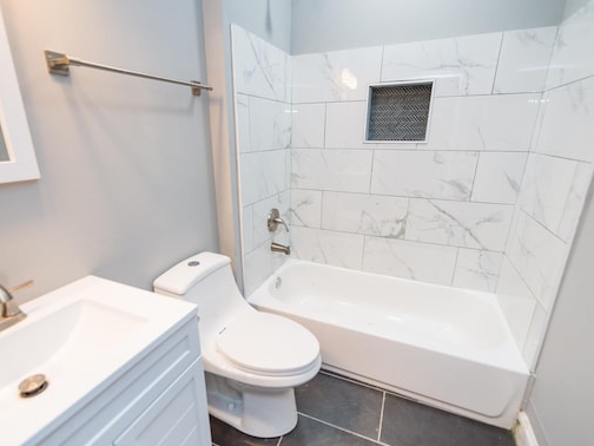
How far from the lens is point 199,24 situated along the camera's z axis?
1.32 m

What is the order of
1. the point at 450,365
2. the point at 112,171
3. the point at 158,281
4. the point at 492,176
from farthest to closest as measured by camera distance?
the point at 492,176, the point at 450,365, the point at 158,281, the point at 112,171

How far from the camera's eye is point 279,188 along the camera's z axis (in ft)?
6.76

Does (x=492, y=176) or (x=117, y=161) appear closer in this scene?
(x=117, y=161)

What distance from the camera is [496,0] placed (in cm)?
160

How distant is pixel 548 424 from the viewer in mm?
1237

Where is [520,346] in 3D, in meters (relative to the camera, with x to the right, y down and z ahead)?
(1.10, 0.61, 1.52)

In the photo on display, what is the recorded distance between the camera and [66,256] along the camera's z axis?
3.03 ft

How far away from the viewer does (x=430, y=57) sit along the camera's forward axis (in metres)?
1.75

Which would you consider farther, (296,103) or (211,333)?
(296,103)

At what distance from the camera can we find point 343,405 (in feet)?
5.18

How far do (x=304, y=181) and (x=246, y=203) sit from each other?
665 mm

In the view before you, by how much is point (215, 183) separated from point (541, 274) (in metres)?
1.62

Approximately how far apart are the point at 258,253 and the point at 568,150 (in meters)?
1.59

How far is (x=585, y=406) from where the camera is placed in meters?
1.04

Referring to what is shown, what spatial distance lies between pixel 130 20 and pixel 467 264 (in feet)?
7.16

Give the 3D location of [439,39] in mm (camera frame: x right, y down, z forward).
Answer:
(798, -1037, 1725)

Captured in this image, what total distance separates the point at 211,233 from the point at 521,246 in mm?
1665

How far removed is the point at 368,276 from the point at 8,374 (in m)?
1.95

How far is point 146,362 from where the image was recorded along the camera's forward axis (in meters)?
0.70

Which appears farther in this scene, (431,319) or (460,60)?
(431,319)

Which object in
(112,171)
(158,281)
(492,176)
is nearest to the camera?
(112,171)

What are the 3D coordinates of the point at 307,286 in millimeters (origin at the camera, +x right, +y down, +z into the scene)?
(71, 502, 2339)
